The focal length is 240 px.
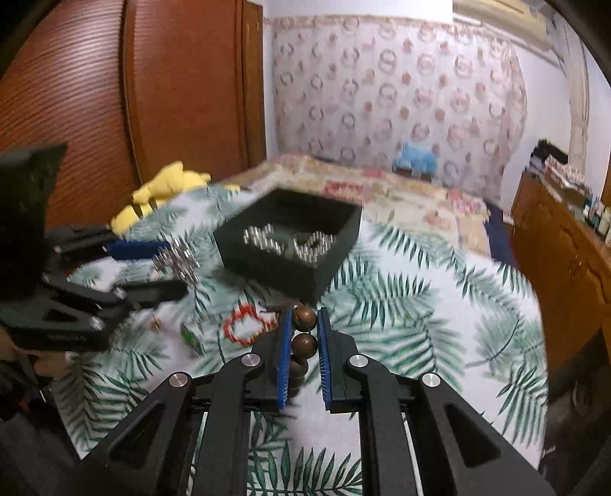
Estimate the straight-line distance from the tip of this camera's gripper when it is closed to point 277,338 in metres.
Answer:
0.034

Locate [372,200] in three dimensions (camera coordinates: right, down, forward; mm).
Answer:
(324, -275, 1074)

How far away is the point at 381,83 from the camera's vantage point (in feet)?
4.868

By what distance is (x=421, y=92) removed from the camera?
1381mm

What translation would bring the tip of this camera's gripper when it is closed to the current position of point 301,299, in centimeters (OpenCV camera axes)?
(-0.4, 0.6, 10.7)

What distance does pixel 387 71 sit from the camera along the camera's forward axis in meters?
1.392

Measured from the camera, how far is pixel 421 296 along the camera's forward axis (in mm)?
237

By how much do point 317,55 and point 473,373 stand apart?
235.1 cm

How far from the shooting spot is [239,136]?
126.5 cm

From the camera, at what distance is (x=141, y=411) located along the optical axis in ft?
0.155

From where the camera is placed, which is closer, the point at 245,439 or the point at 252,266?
the point at 245,439

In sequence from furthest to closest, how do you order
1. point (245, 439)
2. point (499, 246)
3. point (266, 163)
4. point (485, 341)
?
1. point (266, 163)
2. point (499, 246)
3. point (485, 341)
4. point (245, 439)

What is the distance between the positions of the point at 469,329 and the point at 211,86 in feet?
4.536

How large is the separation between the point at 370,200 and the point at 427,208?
0.958 feet

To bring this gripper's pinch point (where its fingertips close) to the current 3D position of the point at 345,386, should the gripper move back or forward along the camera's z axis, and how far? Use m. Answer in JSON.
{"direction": "back", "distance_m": 0.058}

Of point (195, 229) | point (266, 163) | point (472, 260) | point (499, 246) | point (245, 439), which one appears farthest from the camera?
point (266, 163)

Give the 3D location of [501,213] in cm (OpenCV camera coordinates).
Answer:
(113.0, -25.1, 98.4)

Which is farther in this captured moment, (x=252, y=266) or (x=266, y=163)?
(x=266, y=163)

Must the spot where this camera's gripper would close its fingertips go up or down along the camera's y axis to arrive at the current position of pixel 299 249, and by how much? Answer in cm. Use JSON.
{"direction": "up", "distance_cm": 4.6}

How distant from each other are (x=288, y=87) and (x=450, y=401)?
2.456m

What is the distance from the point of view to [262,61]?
1705 mm

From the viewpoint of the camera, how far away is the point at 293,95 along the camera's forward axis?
1.868 m

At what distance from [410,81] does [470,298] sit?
1.978m

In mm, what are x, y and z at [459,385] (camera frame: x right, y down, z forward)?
(137, 114, 152)

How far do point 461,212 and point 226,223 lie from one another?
118.8cm

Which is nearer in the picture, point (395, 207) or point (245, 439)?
point (245, 439)

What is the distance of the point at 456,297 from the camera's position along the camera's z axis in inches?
9.08
